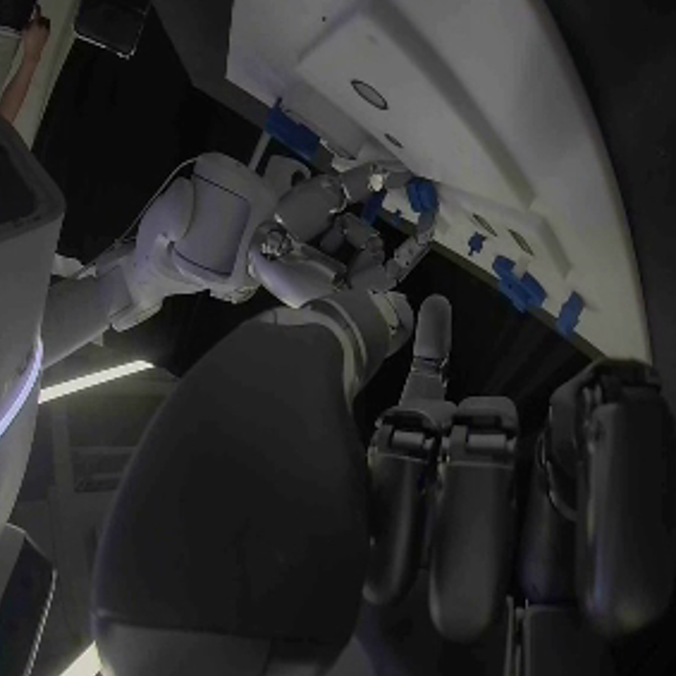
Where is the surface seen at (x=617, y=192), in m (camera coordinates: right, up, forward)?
(0.110, 0.049, 0.097)

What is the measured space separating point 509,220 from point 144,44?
1.485 meters

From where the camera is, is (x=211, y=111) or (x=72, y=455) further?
(x=72, y=455)

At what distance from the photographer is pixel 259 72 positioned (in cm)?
25.8

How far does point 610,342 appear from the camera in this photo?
230 millimetres

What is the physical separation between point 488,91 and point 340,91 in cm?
9.9

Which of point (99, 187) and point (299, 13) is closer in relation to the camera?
point (299, 13)

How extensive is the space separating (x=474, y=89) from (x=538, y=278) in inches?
8.02

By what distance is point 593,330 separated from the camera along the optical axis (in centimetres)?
25.0

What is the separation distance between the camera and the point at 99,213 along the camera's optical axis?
3.883 ft

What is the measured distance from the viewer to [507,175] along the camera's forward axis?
0.445ft

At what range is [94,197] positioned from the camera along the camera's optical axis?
3.758 feet

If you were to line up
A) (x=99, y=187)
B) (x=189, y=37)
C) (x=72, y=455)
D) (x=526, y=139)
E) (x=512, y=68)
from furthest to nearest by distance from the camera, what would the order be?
(x=72, y=455) > (x=99, y=187) > (x=189, y=37) > (x=526, y=139) > (x=512, y=68)

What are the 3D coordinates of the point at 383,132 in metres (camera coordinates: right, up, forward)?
(0.029, 0.107, 0.196)

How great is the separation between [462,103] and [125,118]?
148.7cm

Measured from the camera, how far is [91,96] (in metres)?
0.981

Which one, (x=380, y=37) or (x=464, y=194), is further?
(x=464, y=194)

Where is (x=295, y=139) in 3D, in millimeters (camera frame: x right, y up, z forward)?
(-46, 170, 325)

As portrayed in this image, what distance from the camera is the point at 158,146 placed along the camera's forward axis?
3.828 feet

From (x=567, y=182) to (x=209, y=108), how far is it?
1.427 metres

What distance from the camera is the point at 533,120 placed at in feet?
0.326

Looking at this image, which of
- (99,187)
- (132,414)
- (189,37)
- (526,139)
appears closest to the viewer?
(526,139)

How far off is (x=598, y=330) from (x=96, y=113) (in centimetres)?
162.8
